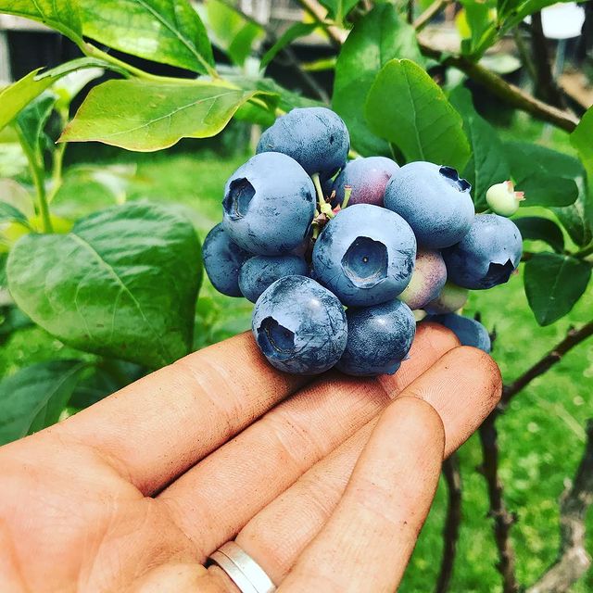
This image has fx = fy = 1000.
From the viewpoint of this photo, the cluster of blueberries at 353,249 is 19.8 cm away.
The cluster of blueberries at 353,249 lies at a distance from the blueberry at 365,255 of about 0.3 cm.
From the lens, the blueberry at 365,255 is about 20.0 cm away.
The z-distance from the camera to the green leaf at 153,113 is 19.9 cm.
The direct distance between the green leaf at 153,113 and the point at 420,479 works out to 9.1 cm.
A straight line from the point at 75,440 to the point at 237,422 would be 3.9 cm long.
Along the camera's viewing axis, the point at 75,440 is 22.4 cm out.
